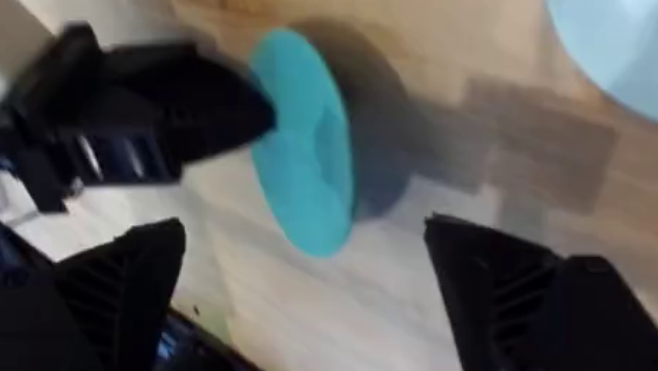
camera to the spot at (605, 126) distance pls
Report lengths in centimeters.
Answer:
20cm
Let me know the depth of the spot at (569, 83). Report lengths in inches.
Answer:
8in
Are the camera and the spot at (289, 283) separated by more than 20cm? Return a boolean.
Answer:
true
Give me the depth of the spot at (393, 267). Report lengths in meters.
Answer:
0.30m
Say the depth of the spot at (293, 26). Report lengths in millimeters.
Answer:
272mm
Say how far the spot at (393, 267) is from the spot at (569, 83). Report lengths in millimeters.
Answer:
140mm
